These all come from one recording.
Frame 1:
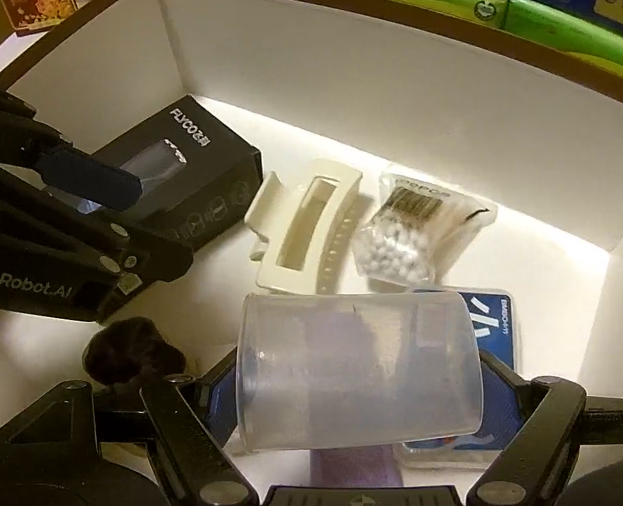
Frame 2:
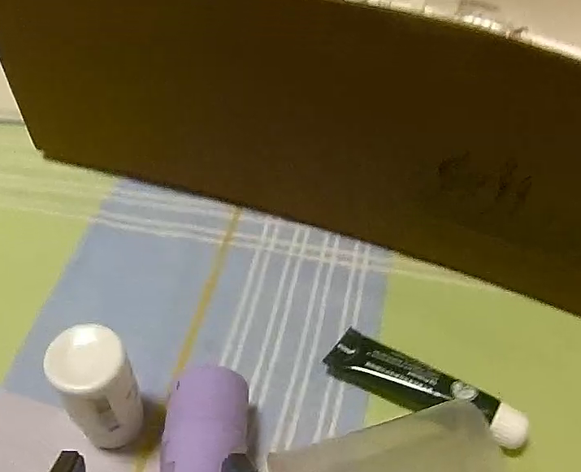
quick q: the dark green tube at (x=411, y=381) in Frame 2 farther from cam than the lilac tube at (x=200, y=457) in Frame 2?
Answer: Yep
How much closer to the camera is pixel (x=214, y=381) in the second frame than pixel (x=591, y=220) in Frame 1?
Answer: 3.7 cm
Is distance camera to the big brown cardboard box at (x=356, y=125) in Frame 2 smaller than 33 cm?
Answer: Yep
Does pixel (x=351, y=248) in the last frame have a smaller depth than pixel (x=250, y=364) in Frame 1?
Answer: Nope
